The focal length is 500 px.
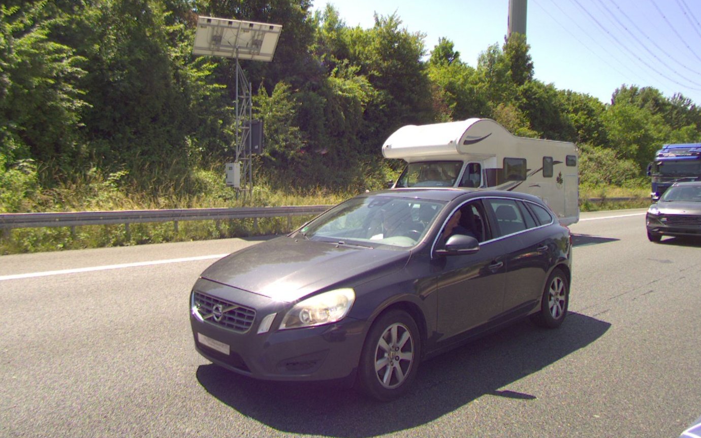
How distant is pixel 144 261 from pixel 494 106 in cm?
3728

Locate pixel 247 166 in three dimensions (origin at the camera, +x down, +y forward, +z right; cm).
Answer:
(-202, 1963, -410)

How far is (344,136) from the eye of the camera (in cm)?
2581

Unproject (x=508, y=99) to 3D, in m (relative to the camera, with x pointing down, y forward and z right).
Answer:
(-10.15, 45.32, 13.66)

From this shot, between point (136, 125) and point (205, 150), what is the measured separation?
2810 millimetres

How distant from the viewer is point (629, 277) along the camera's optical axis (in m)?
8.67

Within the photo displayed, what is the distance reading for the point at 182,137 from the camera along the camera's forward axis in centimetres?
1883

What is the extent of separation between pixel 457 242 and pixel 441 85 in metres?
37.4

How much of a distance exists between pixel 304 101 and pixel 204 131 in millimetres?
5150

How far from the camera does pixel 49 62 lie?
15.9m

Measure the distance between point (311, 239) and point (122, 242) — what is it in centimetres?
899

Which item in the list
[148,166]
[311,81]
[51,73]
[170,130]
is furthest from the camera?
[311,81]

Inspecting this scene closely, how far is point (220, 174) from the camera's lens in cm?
1874

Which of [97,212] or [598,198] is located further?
[598,198]

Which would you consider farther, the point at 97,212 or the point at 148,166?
the point at 148,166

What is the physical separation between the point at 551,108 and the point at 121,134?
45.2 metres

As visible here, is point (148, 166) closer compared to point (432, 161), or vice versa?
point (432, 161)

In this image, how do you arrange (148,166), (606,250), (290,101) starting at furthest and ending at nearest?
1. (290,101)
2. (148,166)
3. (606,250)

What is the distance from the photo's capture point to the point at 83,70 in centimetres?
1602

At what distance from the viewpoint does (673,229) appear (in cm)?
1430

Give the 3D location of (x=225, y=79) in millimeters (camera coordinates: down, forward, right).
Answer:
(-6725, 24402, -6261)

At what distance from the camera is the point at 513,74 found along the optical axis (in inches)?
2084

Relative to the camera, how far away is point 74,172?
47.5ft
